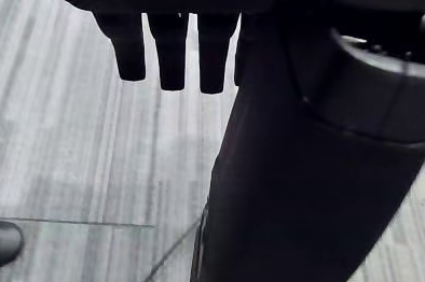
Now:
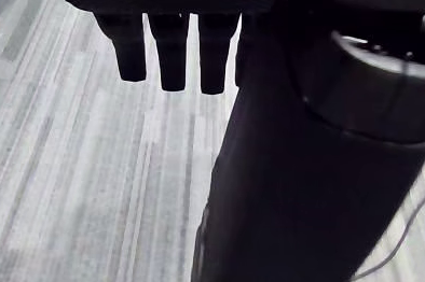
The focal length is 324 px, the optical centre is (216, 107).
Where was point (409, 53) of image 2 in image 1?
on the gripper
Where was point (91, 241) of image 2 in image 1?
[77, 118]
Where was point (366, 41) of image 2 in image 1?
on the gripper
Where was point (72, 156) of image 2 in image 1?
[57, 51]
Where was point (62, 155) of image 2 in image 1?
[47, 49]
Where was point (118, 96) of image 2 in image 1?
hidden
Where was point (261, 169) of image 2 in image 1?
on the gripper
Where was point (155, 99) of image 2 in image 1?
hidden
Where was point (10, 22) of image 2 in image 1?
out of view
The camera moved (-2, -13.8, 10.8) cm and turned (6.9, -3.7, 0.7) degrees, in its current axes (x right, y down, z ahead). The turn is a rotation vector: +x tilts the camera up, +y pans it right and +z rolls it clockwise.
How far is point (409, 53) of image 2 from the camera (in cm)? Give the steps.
Match in image 1: it moves with the camera, so can't triangulate
Depth: about 5.8 cm
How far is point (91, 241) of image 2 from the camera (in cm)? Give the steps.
Match in image 1: (77, 118)
Lens distortion: small
With the camera's turn undone = (77, 118) rotated by (-6.9, 3.7, -0.7) degrees = (100, 158)
Parallax in y = 158 - 241 = -83 px
Pixels from centre = 158 - 107 = 51 px
Depth = (focal length * move down - pixels from centre * move ahead) / parallax = (324 * (-13.8) - 51 * 10.8) / (-83) = (-4471.2 - 550.8) / (-83) = -5022 / (-83) = 60.5 cm
